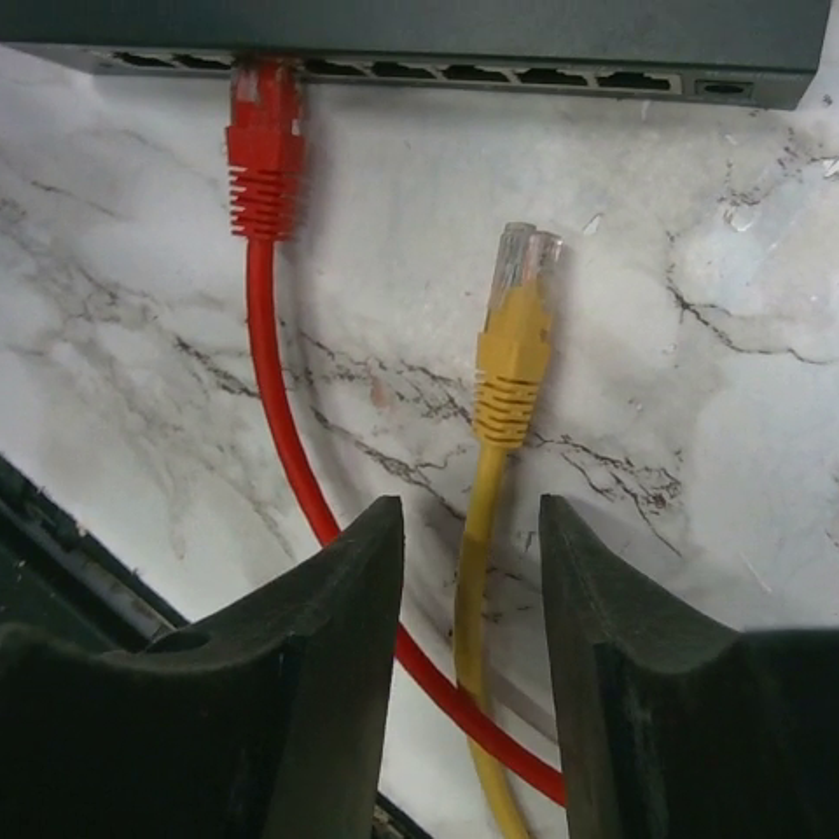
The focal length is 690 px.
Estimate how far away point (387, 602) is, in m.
0.12
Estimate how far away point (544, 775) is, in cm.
15.4
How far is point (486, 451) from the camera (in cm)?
14.3
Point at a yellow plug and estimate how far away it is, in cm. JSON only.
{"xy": [513, 359], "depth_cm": 13.4}
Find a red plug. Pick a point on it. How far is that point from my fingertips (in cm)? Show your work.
Where the fingertips would meet: at (471, 514), depth ≈ 14.9 cm
Red plug: at (268, 109), depth ≈ 13.4 cm
Forward = object depth - fingertip depth = 13.4 - 14.9 = -1.5 cm
Right of the fingertips ≈ -3.9 cm
Down from the fingertips ≈ -8.1 cm
Total distance = √(forward² + right² + down²) = √((-1.5)² + (-3.9)² + (-8.1)²) = 9.1 cm
